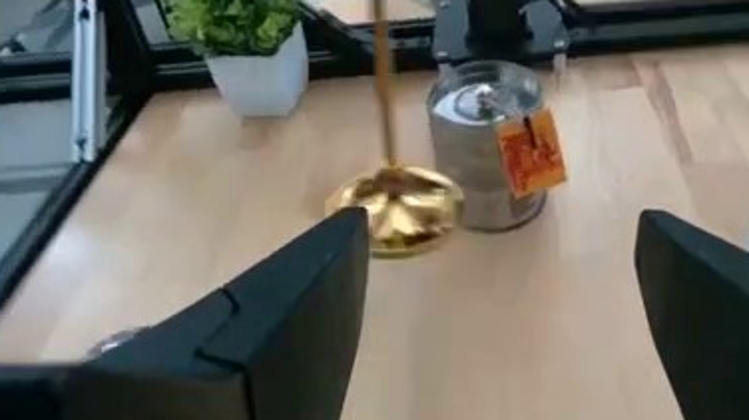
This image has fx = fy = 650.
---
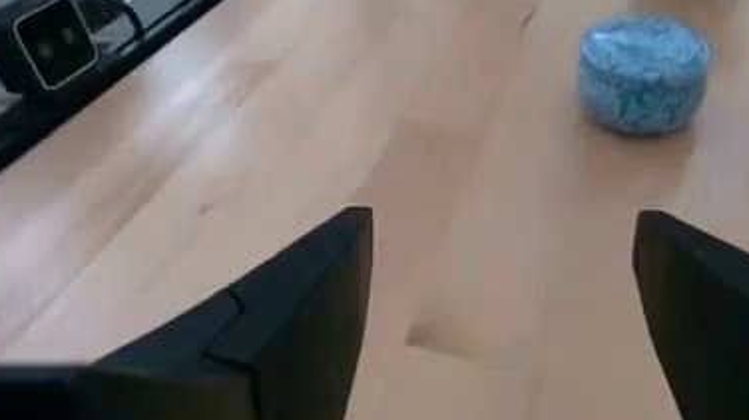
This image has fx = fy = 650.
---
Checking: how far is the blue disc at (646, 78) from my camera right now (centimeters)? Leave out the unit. 28.7
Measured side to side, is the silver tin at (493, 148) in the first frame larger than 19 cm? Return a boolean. False
